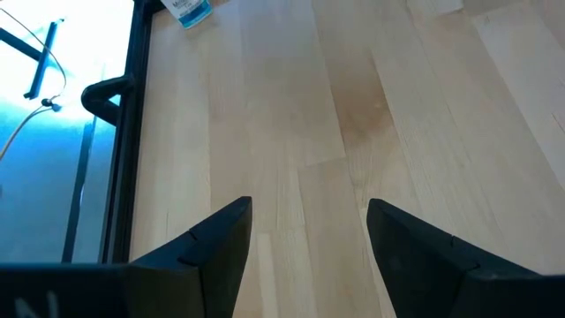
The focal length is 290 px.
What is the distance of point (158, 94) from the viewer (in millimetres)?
375

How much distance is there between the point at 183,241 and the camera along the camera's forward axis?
69 millimetres

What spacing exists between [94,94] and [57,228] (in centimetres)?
154.7

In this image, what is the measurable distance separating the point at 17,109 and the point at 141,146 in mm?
2470

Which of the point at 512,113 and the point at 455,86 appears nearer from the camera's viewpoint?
the point at 512,113

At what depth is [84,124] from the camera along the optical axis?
1.747m

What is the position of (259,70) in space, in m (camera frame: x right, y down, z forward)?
(-0.029, -0.106, 0.331)

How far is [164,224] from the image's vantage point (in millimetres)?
298

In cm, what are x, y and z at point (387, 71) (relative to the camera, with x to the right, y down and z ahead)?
(10.0, -8.7, 27.6)

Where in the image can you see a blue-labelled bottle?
(188, 11)

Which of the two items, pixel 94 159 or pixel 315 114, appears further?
pixel 94 159

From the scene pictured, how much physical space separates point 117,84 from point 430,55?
364 mm

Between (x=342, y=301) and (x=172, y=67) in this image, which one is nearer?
(x=342, y=301)

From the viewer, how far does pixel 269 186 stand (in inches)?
10.77

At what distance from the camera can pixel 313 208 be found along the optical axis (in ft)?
0.827

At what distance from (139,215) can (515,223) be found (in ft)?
1.122

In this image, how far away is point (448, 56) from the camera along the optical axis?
0.858 feet

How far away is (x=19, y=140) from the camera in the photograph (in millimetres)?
1906
